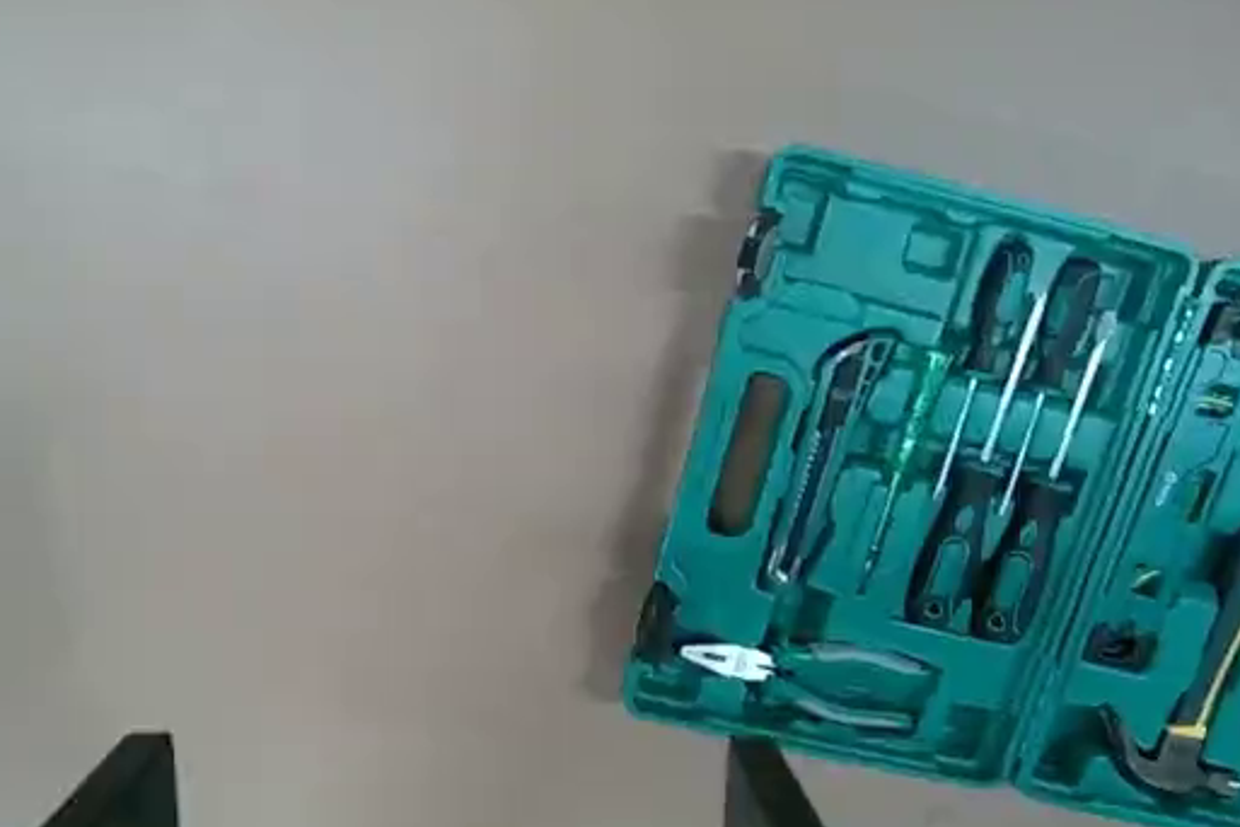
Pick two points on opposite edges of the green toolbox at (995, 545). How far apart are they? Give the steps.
Real span: about 35.5 cm
Edges: (946, 776), (1066, 216)
Span in the image = sqrt((1066 - 946)^2 + (776 - 216)^2) = 573 px
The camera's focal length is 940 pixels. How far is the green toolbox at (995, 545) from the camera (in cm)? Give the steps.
Depth = focal length * real span / span in the image = 940 * 35.5 / 573 = 58.2 cm
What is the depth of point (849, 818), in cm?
64.2
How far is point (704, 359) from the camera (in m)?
0.58
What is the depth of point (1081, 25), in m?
0.54
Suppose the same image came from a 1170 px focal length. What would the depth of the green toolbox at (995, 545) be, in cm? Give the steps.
Depth = focal length * real span / span in the image = 1170 * 35.5 / 573 = 72.5 cm
